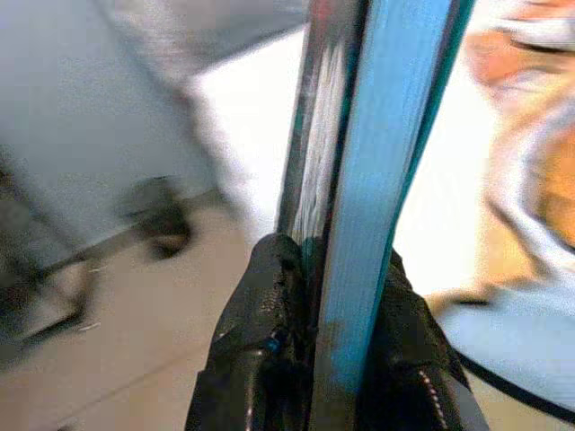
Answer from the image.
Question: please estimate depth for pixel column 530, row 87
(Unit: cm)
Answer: 36.1 cm

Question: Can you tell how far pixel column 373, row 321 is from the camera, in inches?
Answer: 2.4 in

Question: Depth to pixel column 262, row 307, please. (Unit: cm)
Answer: 6.3 cm

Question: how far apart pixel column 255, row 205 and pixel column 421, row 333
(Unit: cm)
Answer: 45.8 cm

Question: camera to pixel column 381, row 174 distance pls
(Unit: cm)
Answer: 5.6 cm

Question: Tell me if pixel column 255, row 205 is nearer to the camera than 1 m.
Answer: Yes

